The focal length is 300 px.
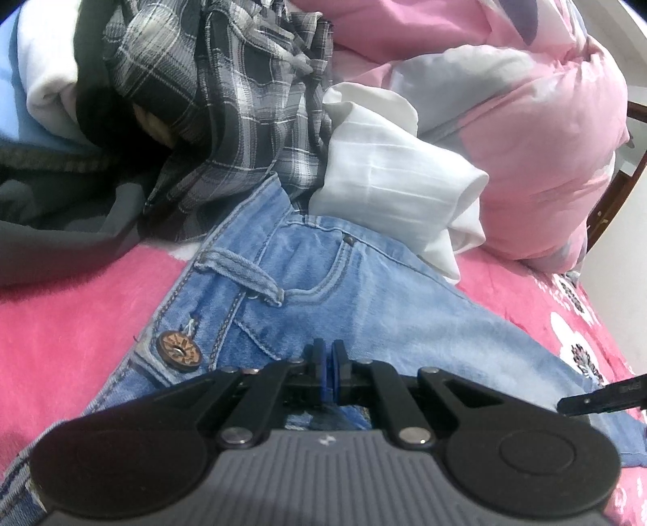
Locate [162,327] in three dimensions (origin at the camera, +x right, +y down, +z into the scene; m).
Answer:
(-0.064, 0.020, 0.105)

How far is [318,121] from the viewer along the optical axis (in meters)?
0.24

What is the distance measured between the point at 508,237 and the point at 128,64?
1.619 feet

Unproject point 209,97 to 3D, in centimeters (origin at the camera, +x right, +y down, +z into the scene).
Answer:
(-5.6, -8.7, 12.1)

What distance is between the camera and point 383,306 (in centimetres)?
20.0

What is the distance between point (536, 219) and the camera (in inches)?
14.48

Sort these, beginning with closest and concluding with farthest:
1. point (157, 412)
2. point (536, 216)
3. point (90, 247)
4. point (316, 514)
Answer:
1. point (316, 514)
2. point (157, 412)
3. point (90, 247)
4. point (536, 216)

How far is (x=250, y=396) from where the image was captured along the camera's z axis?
0.247ft

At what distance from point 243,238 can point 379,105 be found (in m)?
0.20

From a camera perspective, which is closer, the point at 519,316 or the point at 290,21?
the point at 290,21

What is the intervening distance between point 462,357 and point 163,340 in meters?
0.19

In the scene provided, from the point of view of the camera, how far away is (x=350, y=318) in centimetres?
17.8

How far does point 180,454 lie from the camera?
4.8 centimetres

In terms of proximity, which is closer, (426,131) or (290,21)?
(290,21)

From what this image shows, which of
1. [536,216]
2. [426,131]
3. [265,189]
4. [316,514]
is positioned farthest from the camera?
[536,216]

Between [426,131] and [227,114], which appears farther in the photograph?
[426,131]

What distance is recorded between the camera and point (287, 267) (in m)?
0.18

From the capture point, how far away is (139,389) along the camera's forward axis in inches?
3.39

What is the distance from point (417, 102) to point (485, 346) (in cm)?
25.9

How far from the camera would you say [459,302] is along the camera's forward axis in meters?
0.25

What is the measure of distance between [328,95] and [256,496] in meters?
0.31

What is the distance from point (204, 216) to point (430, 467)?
17.1 cm

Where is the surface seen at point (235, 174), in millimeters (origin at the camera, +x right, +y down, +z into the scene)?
(-49, -56, 153)
